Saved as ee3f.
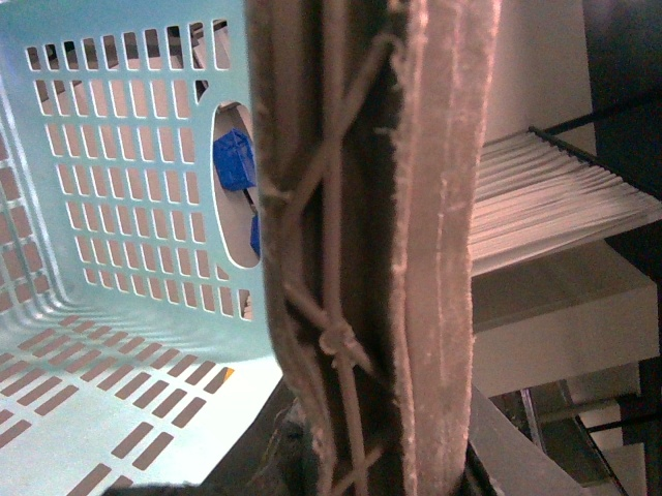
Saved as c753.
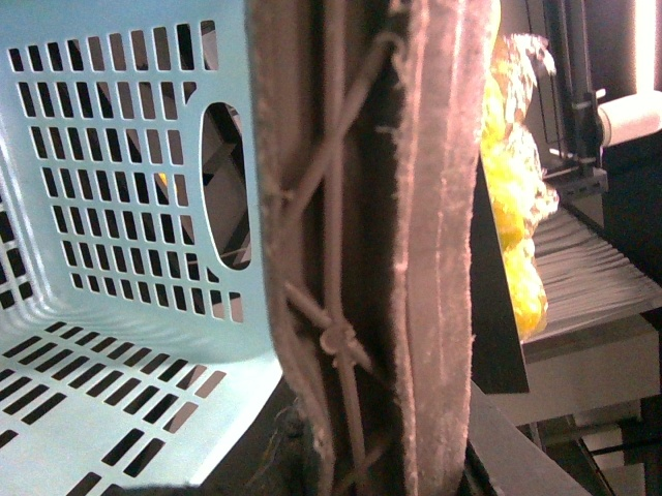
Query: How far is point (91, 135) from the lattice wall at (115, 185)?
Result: 38 mm
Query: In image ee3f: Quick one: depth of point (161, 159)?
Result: 282 mm
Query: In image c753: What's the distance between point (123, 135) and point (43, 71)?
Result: 66 mm
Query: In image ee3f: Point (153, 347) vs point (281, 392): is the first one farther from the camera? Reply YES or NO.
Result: YES
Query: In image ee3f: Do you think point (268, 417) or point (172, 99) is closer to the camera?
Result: point (268, 417)
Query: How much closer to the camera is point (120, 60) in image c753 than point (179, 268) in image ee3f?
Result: 60 mm
